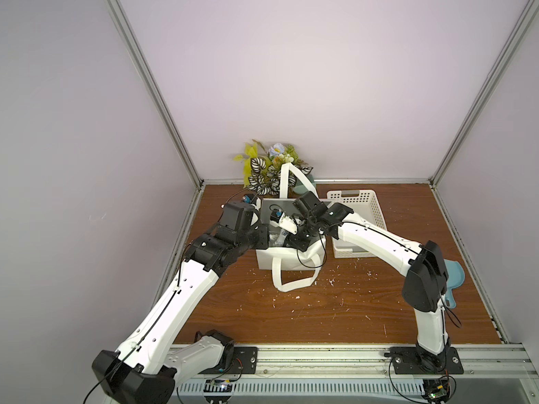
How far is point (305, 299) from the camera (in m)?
0.88
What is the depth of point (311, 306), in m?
0.85
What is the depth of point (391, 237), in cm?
53.8
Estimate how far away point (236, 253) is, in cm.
52.8
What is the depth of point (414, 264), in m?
0.49
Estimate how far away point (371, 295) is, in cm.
87.8
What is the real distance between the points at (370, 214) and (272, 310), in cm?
57.9
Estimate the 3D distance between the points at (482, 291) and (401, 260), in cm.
67.7
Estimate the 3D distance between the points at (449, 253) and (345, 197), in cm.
46.8
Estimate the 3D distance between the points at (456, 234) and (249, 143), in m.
1.00
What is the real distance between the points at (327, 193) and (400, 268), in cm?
59.9
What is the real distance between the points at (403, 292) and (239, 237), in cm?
38.1
